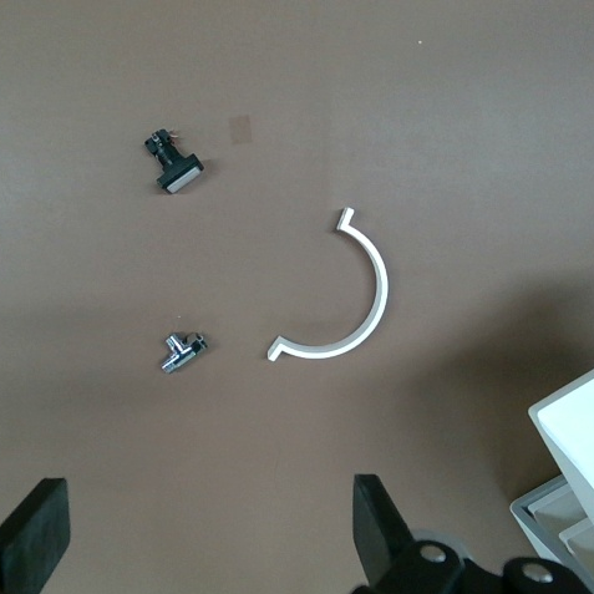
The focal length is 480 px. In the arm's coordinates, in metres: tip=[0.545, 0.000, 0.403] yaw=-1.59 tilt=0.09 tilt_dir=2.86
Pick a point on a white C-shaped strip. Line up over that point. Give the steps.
White C-shaped strip: at (355, 339)
Going straight down, the gripper lands at: (243, 296)
Gap right in the image ≈ 0.128 m
Gap up in the image ≈ -0.050 m
Image right, in the arm's axes = (cos(yaw), sin(yaw)) = (cos(-1.59), sin(-1.59)) = (-0.019, -1.000)
Image up, in the arm's axes = (-sin(yaw), cos(yaw)) = (1.000, -0.019)
Move = gap right · image right + gap up · image up = 0.128 · (-0.019, -1.000) + (-0.050) · (1.000, -0.019) = (-0.052, -0.127) m
Goal = tip + move = (0.545, 0.000) + (-0.052, -0.127) = (0.493, -0.127) m
Distance to move = √((-0.052)² + (-0.127)²) = 0.137 m
Lined up before the move (within 0.02 m)? 0.137 ≥ 0.02, so no
